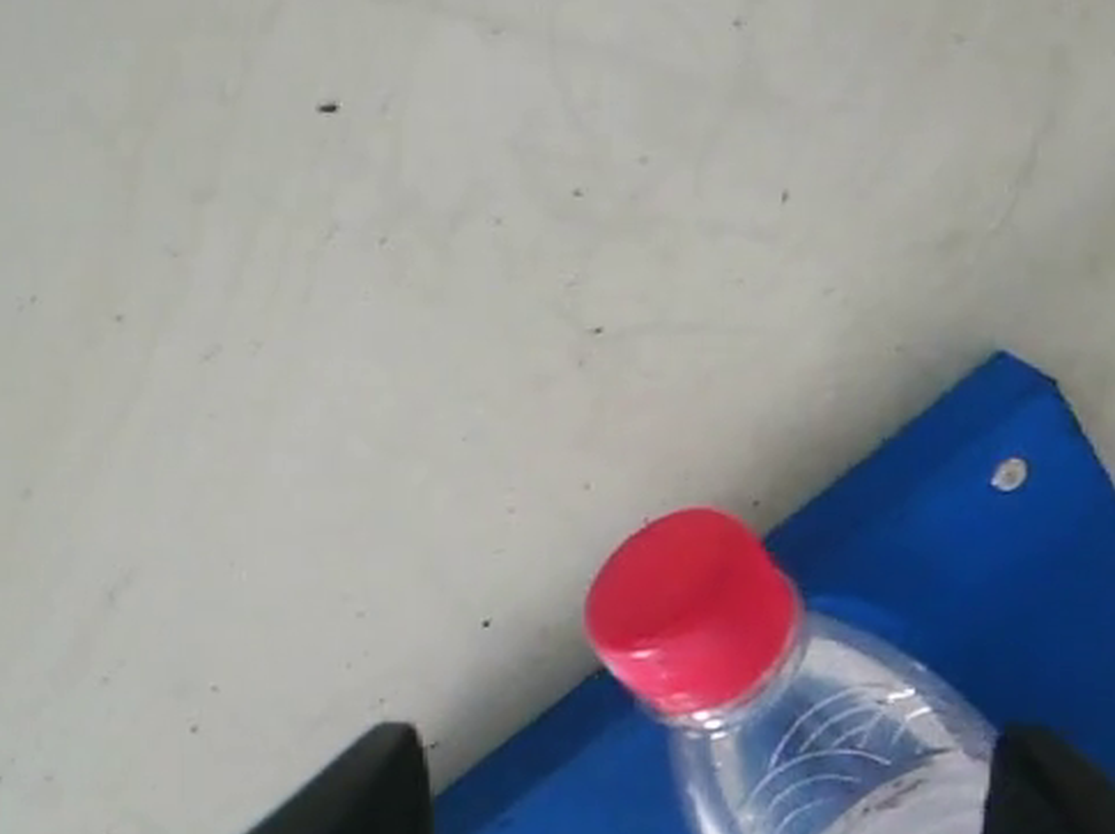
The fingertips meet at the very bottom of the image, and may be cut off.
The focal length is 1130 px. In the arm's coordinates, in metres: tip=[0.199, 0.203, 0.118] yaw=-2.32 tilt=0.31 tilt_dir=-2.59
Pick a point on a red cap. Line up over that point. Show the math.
Red cap: at (688, 603)
Spot straight below the gripper: (536, 406)
Gap right in the image: about 0.012 m
Gap up in the image: about -0.009 m
Image right, in the arm's axes = (cos(yaw), sin(yaw)) = (cos(-2.32), sin(-2.32)) = (-0.681, -0.732)
Image up, in the arm's axes = (-sin(yaw), cos(yaw)) = (0.732, -0.681)
Move = gap right * image right + gap up * image up = 0.012 * (-0.681, -0.732) + (-0.009) * (0.732, -0.681) = (-0.015, -0.003) m
Target = tip + move = (0.199, 0.203) + (-0.015, -0.003) = (0.184, 0.200) m
Distance to move = sqrt((-0.015)^2 + (-0.003)^2) = 0.015 m
Lined up before moving (within 0.02 m)? 0.015 < 0.02, so yes
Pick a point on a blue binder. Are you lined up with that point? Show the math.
Blue binder: at (1028, 623)
Spot straight below the gripper: (536, 406)
Gap right in the image: about 0.106 m
Gap up in the image: about -0.053 m
Image right, in the arm's axes = (cos(yaw), sin(yaw)) = (cos(-2.32), sin(-2.32)) = (-0.681, -0.732)
Image up, in the arm's axes = (-sin(yaw), cos(yaw)) = (0.732, -0.681)
Move = gap right * image right + gap up * image up = 0.106 * (-0.681, -0.732) + (-0.053) * (0.732, -0.681) = (-0.111, -0.041) m
Target = tip + move = (0.199, 0.203) + (-0.111, -0.041) = (0.088, 0.162) m
Distance to move = sqrt((-0.111)^2 + (-0.041)^2) = 0.118 m
Lined up (within 0.02 m)? 0.118 >= 0.02, so no
